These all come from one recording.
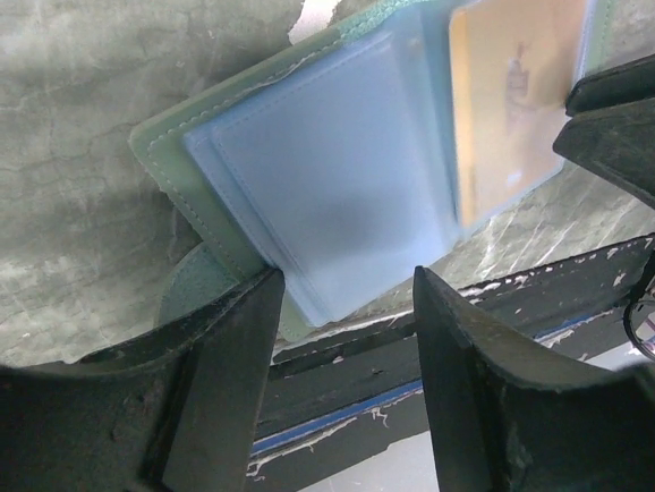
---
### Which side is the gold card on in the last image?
right

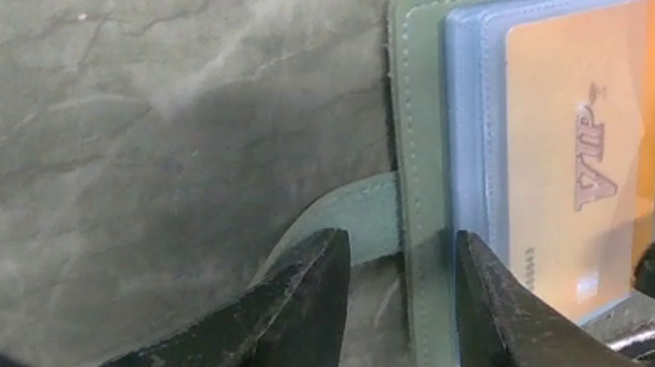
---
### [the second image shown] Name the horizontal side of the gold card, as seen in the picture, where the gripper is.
left

